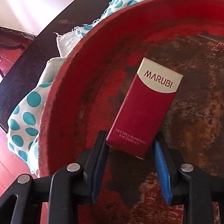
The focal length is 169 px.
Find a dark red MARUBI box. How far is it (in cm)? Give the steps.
Location: (145, 109)
Endpoints: (124, 151), (164, 66)
Size in the image = √((164 − 124)² + (151 − 66)²) = 94 px
Physical size ≈ 5.9 cm
Distance = focal length × physical size ÷ size in the image = 169 × 5.9 ÷ 94 = 10.6 cm
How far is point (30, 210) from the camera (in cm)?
4.8
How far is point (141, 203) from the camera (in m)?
0.111
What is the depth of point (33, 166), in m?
0.147
